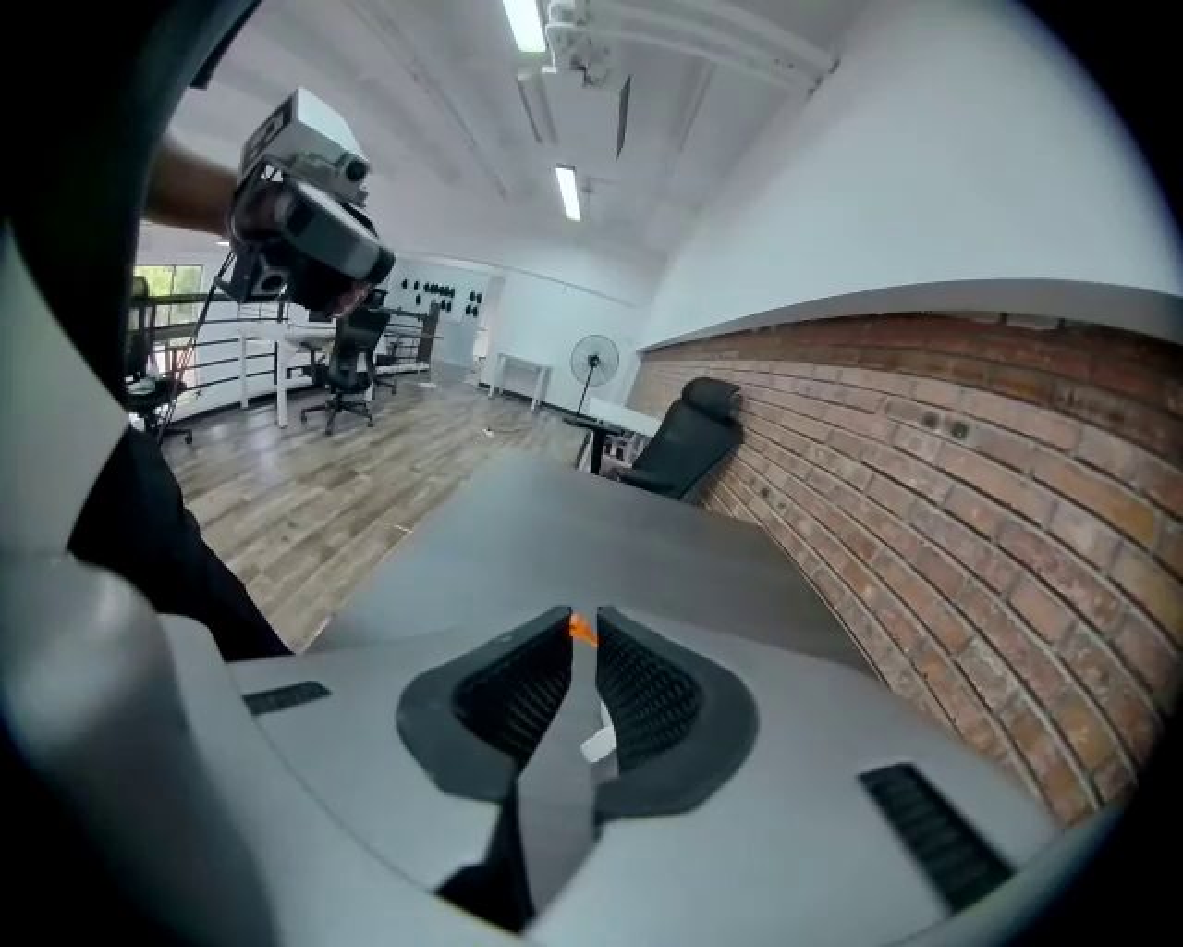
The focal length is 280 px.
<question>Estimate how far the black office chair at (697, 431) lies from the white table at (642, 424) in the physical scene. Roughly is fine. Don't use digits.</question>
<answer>Twenty-two inches</answer>
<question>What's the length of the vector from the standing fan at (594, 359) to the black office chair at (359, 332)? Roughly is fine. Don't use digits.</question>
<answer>One hundred seventeen inches</answer>
